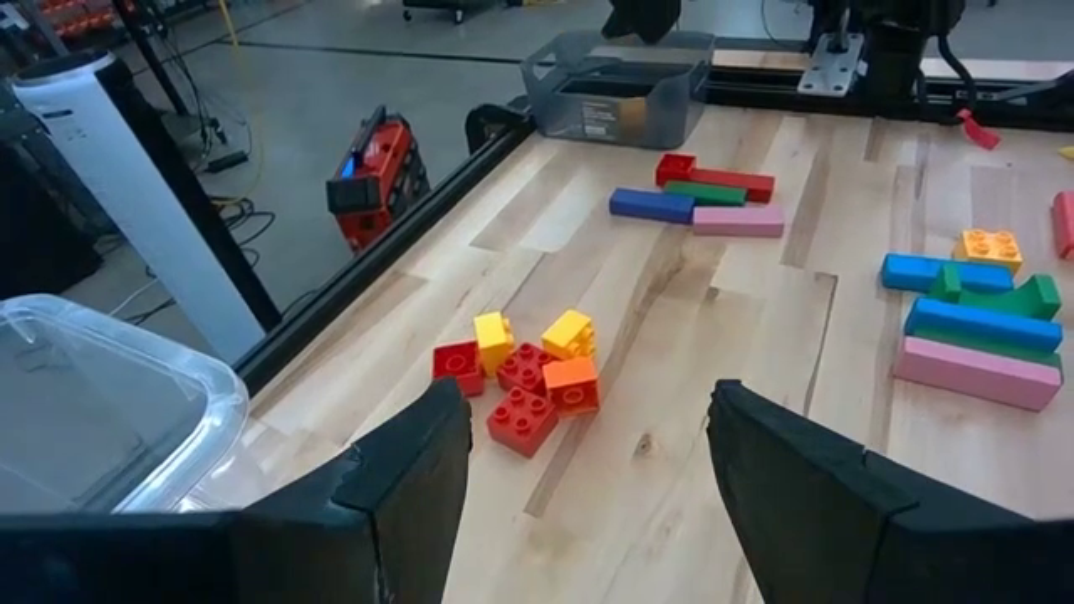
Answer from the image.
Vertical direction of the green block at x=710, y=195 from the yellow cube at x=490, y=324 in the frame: up
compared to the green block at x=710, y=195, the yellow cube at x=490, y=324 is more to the left in this shot.
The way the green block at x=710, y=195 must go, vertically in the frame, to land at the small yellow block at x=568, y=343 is down.
